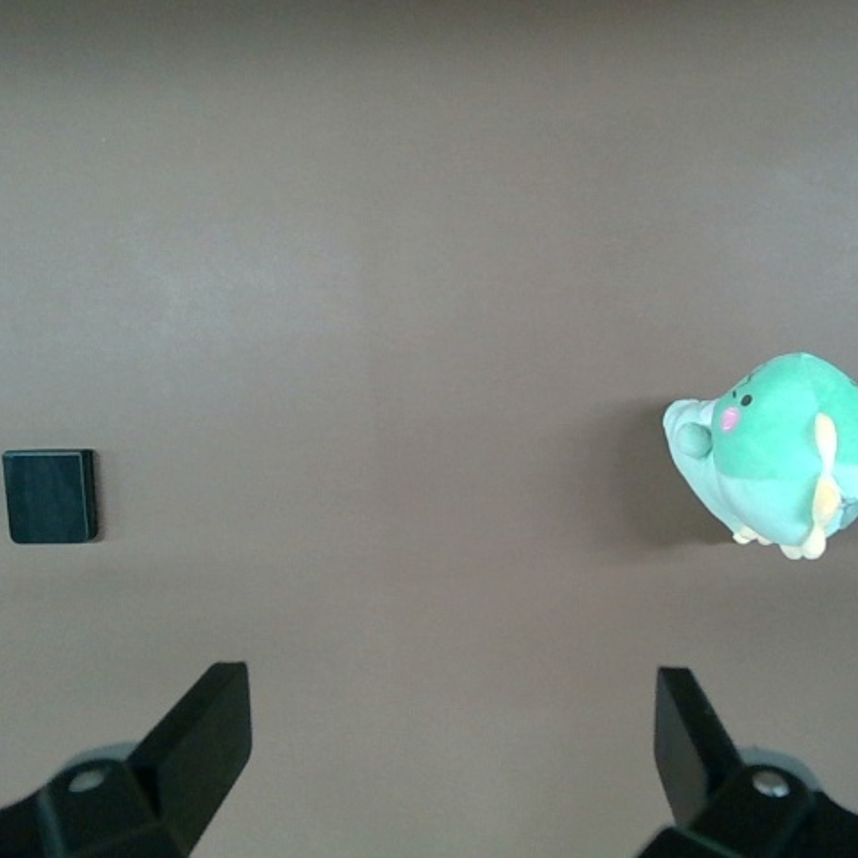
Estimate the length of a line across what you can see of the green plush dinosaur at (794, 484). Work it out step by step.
Actual size ≈ 12.2 cm
Endpoints: (747, 376), (824, 552)
Size in pixels = √((824 - 747)² + (552 - 376)²) = 192 px
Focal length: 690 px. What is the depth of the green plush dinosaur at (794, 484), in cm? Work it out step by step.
Distance from the camera = focal length · actual size / size in pixels = 690 · 12.2 / 192 = 43.8 cm
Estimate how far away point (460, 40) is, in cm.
57.8
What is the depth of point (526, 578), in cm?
62.2
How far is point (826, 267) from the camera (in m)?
0.587
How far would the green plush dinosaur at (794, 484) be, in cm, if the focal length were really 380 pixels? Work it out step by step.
Distance from the camera = focal length · actual size / size in pixels = 380 · 12.2 / 192 = 24.1 cm
